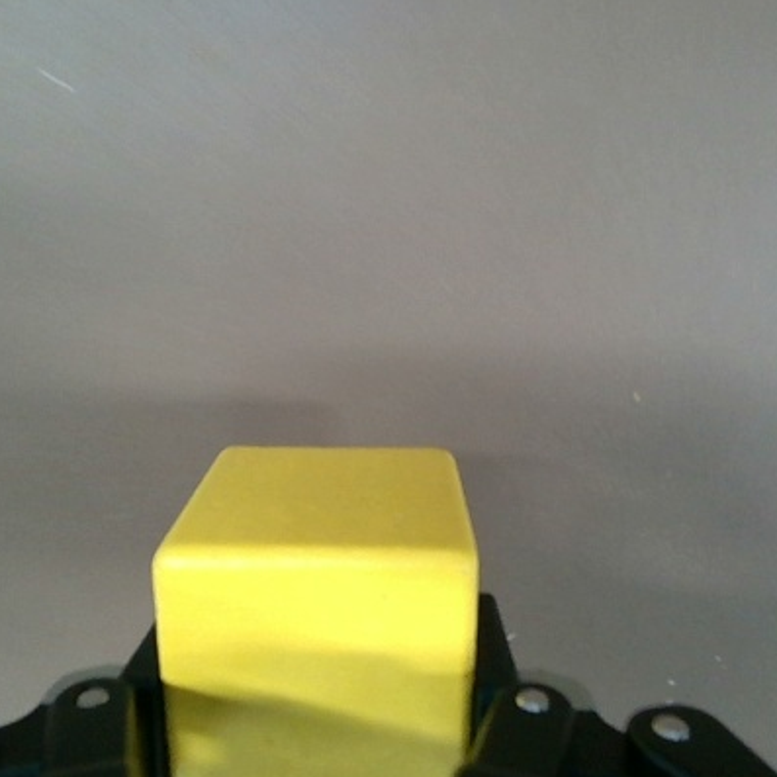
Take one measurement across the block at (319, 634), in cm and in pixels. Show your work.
Actual size ≈ 4.9 cm
Endpoints: (156, 633), (473, 636)
Size in pixels = √((473 − 156)² + (636 − 633)²) = 317 px
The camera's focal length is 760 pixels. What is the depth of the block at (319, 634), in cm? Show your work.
Distance = focal length × actual size ÷ size in pixels = 760 × 4.9 ÷ 317 = 11.7 cm
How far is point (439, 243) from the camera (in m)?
0.204
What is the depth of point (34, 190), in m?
0.202
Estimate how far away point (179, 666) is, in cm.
11.7
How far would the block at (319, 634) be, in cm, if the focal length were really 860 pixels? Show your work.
Distance = focal length × actual size ÷ size in pixels = 860 × 4.9 ÷ 317 = 13.3 cm
